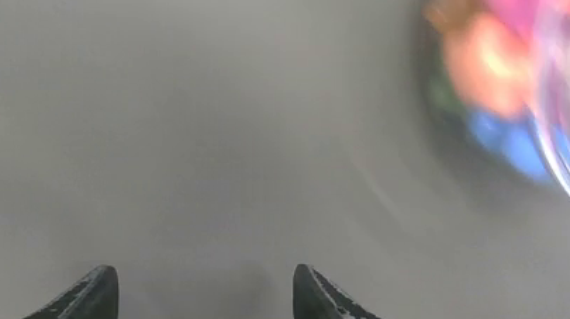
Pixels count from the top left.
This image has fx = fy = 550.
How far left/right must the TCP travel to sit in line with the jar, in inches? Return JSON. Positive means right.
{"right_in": 2.8}
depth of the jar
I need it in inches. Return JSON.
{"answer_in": 4.4}
